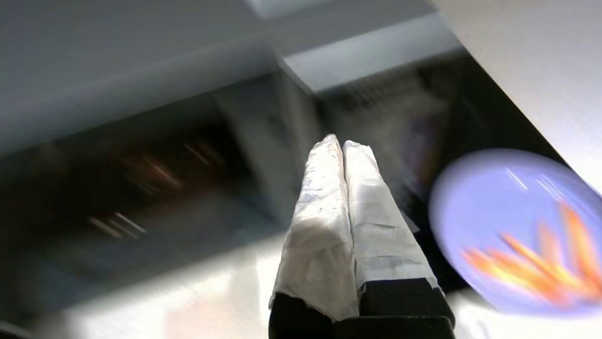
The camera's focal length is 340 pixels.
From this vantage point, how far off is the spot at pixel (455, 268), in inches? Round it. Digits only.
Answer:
15
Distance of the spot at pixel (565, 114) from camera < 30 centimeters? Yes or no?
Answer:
No.
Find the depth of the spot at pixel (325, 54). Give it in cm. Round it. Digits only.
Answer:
19
